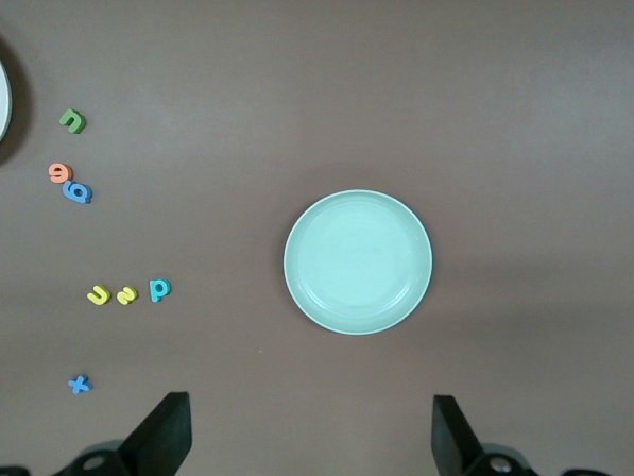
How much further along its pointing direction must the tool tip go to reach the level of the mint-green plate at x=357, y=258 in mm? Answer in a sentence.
The forward offset of the mint-green plate at x=357, y=258 from the gripper's fingertips along the tool axis is 408 millimeters.

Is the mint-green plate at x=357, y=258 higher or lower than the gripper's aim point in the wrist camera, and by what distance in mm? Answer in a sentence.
In the end effector frame, the vertical misalignment between the approach axis and the mint-green plate at x=357, y=258 is 7 millimeters up.

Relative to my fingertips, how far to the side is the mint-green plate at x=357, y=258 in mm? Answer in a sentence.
I need to move sideways to line up with the mint-green plate at x=357, y=258, and the move is 35 millimeters right.

